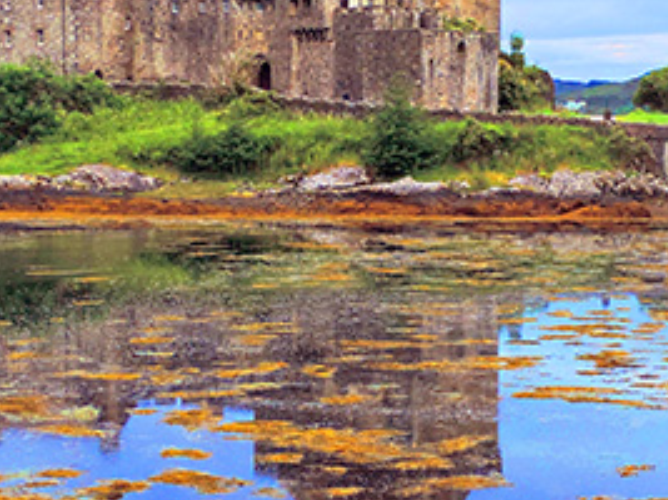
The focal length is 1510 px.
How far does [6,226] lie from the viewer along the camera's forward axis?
51732 millimetres

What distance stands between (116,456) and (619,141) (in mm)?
47585

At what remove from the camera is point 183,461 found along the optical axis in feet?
52.9

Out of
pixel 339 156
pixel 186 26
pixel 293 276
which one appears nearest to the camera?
pixel 293 276

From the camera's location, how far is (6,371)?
873 inches

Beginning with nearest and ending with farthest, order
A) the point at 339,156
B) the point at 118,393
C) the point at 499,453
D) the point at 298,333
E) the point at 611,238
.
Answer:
the point at 499,453, the point at 118,393, the point at 298,333, the point at 611,238, the point at 339,156

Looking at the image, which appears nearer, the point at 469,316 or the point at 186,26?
the point at 469,316

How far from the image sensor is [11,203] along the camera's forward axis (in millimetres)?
58740

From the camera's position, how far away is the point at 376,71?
65.7 meters

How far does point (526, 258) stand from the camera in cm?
4003

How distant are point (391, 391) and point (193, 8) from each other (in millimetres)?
54453

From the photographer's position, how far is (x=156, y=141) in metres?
64.1

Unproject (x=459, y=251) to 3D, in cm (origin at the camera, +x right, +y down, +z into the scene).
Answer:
(351, 4, 4229)

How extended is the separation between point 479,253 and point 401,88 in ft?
71.8

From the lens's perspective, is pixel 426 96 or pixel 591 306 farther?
pixel 426 96

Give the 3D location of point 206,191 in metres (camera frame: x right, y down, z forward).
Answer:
(-5.01, -2.34, 60.37)

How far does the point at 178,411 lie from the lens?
62.0ft

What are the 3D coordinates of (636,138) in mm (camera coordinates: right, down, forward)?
(12609, -4640, 62003)

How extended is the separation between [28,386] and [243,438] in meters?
4.83

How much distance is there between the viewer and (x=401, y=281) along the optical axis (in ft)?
111

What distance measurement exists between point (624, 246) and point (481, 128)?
16016mm

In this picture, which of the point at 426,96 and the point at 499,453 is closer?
the point at 499,453

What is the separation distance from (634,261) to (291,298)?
12.6m
